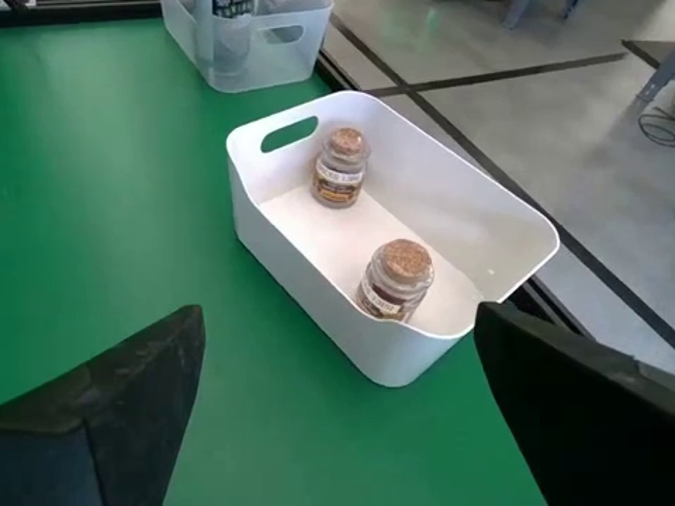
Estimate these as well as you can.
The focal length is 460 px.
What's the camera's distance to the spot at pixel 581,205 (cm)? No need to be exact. 197 centimeters
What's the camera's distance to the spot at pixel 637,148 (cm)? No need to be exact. 238 centimeters
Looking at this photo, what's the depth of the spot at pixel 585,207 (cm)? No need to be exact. 197 centimeters
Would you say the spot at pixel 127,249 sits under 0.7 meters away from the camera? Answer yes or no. yes
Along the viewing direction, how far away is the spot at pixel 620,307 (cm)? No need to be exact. 164 centimeters
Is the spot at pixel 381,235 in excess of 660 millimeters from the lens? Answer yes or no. no
